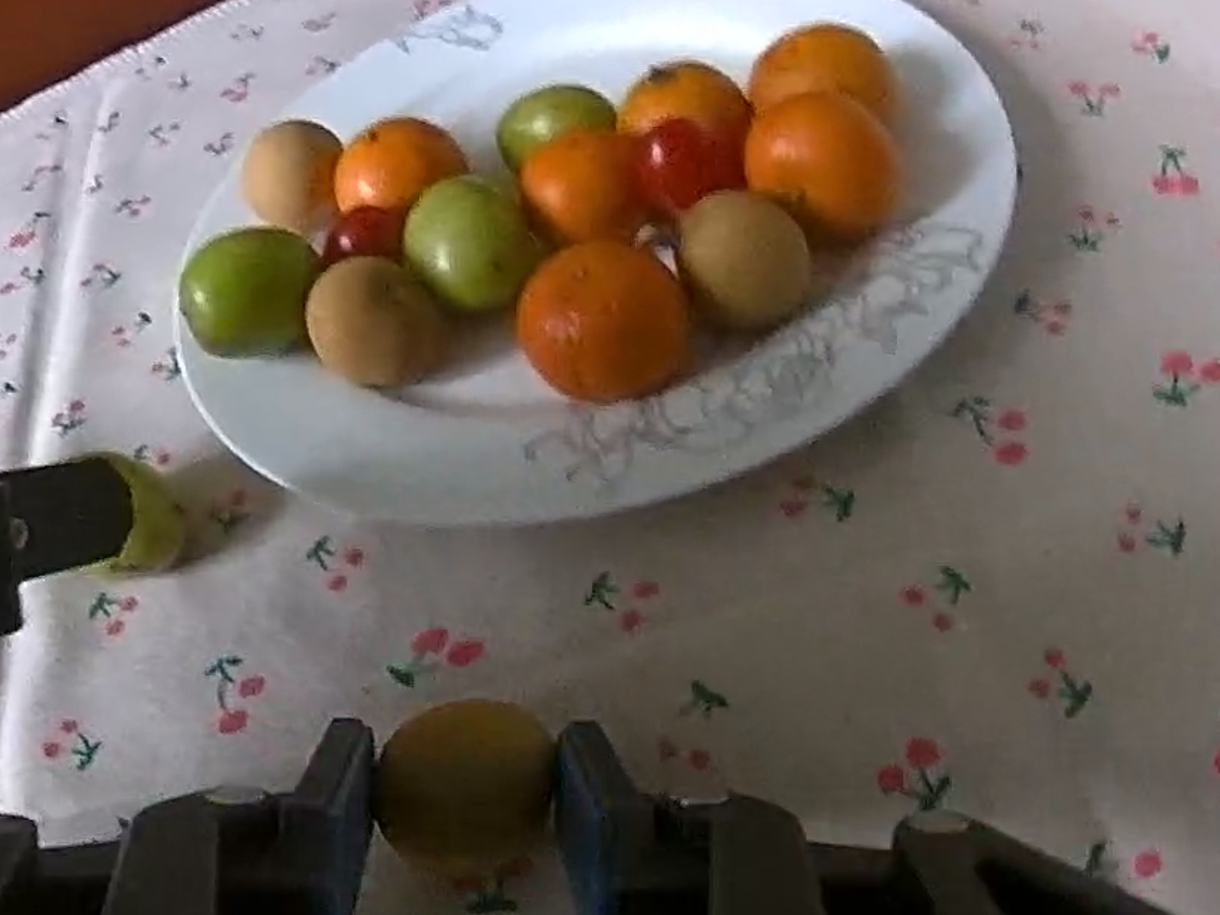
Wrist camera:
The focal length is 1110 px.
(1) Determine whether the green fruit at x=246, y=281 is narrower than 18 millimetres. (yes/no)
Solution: no
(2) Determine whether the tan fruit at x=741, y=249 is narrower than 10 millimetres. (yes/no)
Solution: no
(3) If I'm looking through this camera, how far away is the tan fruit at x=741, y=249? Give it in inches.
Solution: approx. 8.0 inches
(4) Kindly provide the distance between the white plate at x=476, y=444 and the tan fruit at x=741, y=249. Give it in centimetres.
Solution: approx. 6.3 centimetres
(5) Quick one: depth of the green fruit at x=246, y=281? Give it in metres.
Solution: approx. 0.234 metres
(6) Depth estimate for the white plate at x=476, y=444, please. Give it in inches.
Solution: approx. 8.5 inches
